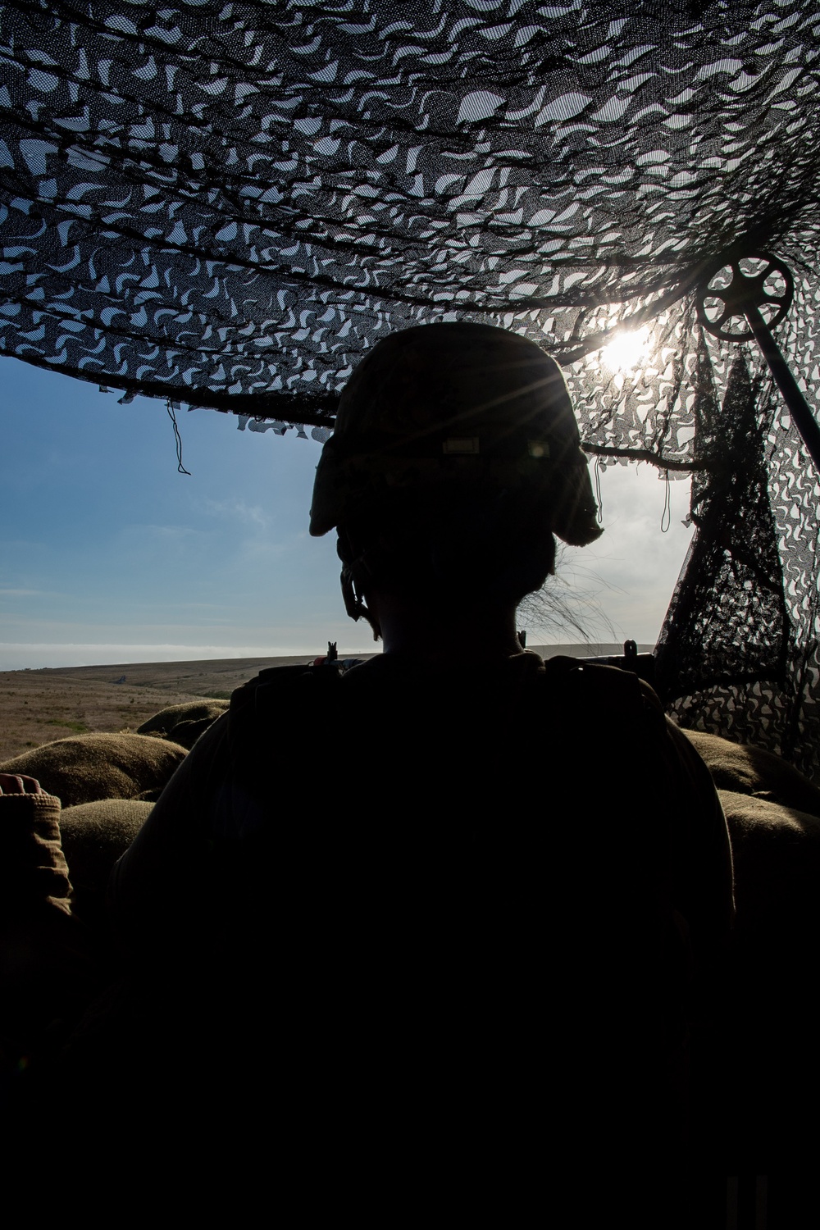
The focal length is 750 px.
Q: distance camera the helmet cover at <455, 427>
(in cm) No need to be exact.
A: 74 centimeters.
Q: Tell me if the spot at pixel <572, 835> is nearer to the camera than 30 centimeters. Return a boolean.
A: False
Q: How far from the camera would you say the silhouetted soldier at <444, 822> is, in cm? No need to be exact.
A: 60 centimeters.
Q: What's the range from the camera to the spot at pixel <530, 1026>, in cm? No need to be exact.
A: 58 centimeters.
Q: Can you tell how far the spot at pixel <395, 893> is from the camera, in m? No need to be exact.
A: 0.59 meters.
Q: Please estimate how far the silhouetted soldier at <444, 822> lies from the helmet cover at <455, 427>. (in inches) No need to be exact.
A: 15 inches.
